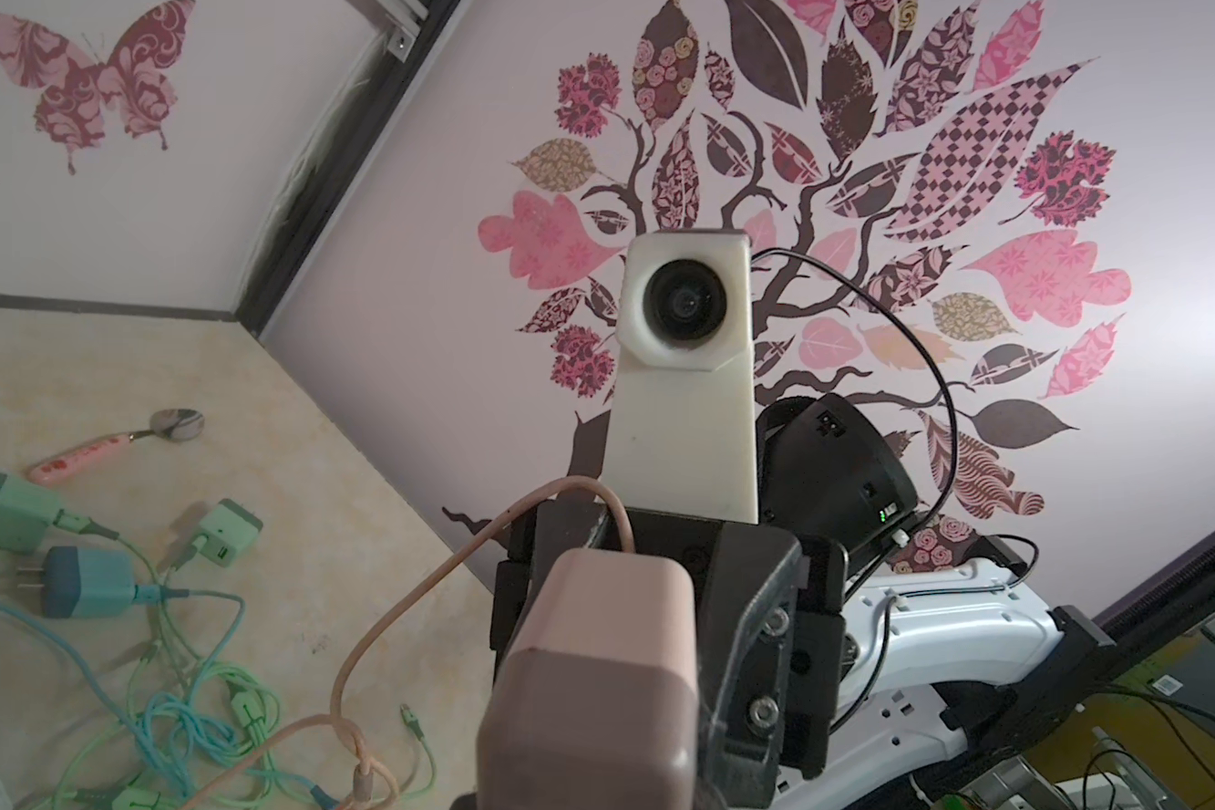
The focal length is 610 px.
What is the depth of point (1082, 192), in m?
0.64
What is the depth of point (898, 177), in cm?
68.4
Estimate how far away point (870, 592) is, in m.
0.34
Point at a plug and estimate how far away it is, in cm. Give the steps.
Pixel: (88, 584)
Endpoints: (91, 547), (91, 617)
Span in the image = 617 - 547 = 70 px
Physical span: about 4.5 cm
Distance = focal length * physical span / span in the image = 610 * 4.5 / 70 = 39.2 cm
